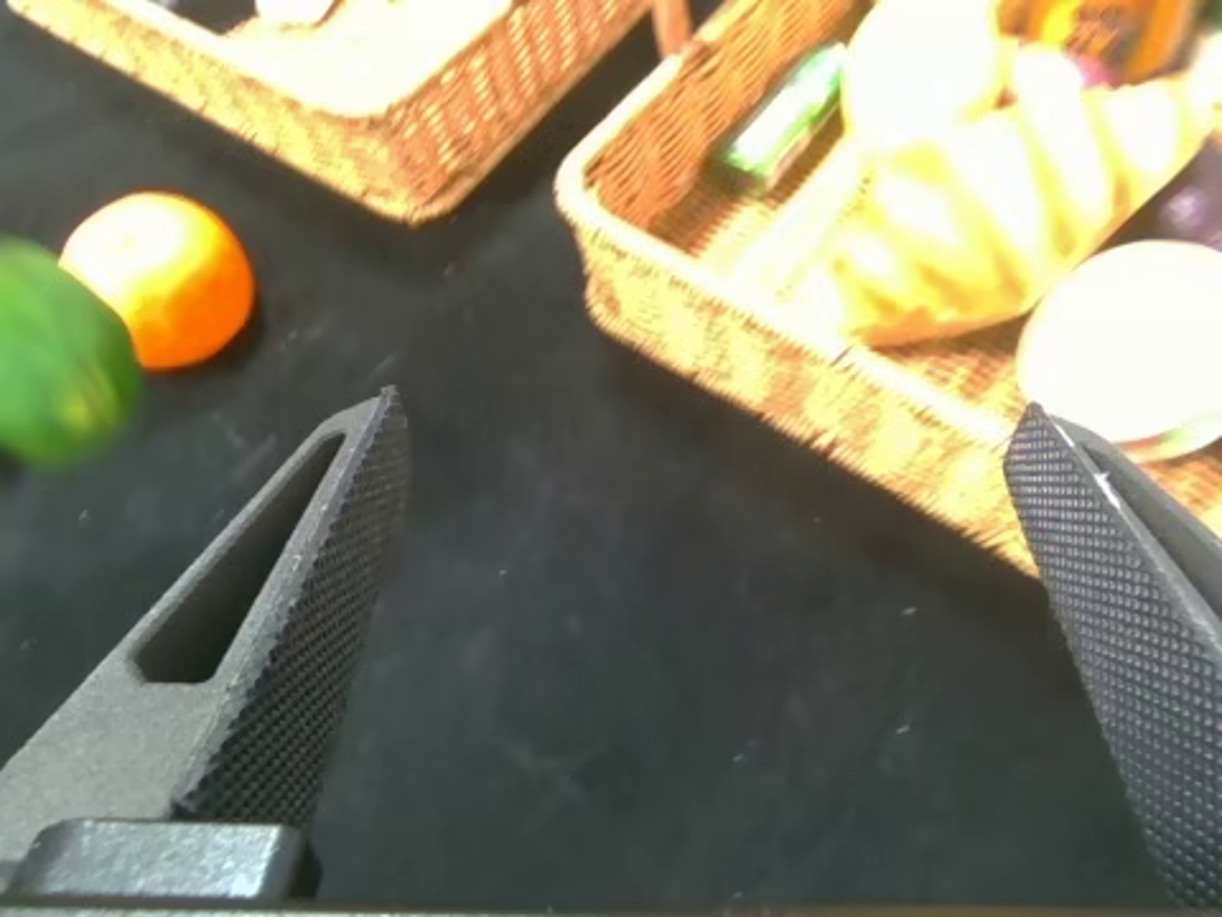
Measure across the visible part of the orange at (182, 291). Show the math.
Real size ≈ 7.4 cm
Edge pixels: (110, 202), (225, 345)
Size in the image = √((225 − 110)² + (345 − 202)²) = 184 px
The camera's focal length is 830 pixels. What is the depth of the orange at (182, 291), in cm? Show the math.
Distance from the camera = focal length × real size / size in the image = 830 × 7.4 / 184 = 33.4 cm
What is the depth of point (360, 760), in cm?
28.8
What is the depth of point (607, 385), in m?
0.344
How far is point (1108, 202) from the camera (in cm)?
27.9
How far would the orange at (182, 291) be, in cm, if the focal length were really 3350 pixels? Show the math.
Distance from the camera = focal length × real size / size in the image = 3350 × 7.4 / 184 = 134.7 cm
